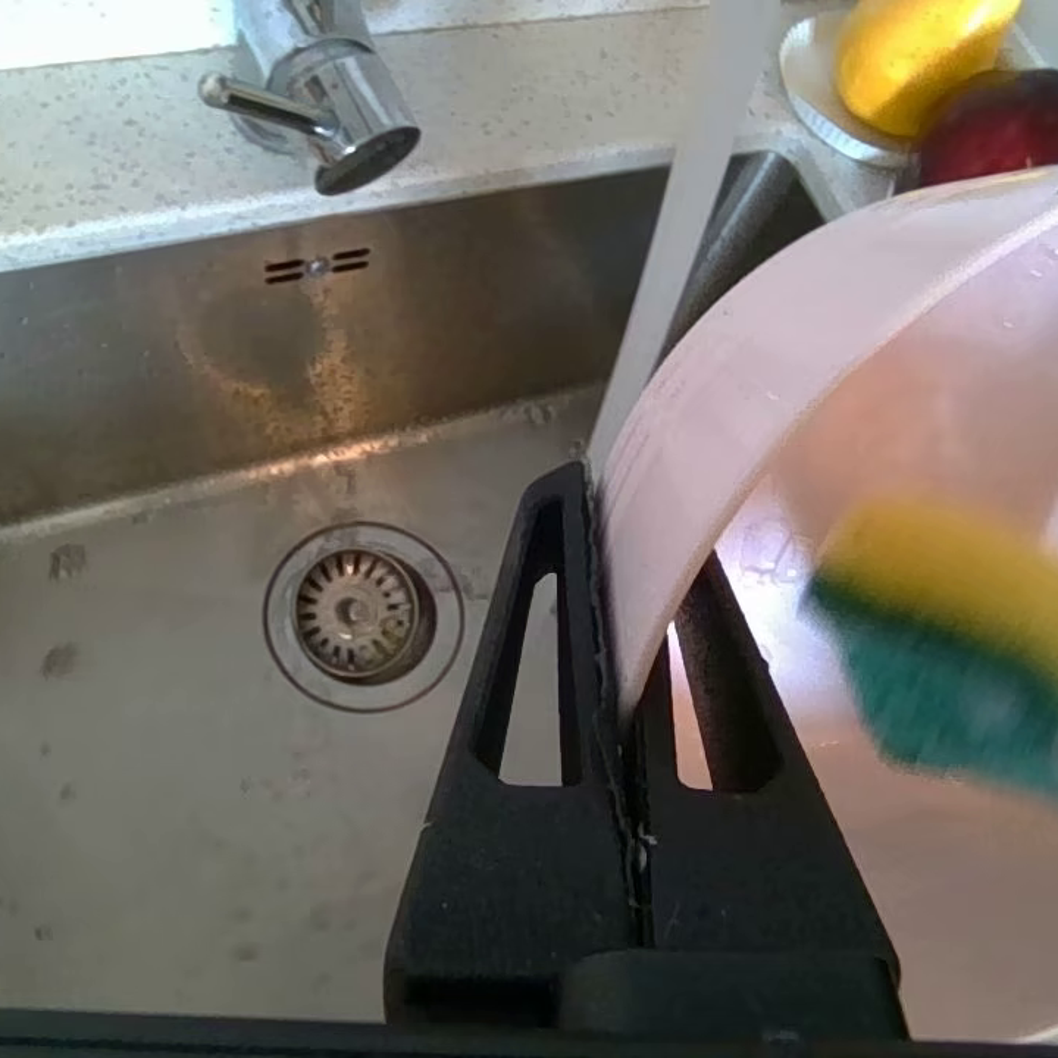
- How wide is the round drain at pixel x=363, y=614, so I know how far to open the claw?
- The round drain at pixel x=363, y=614: about 119 mm.
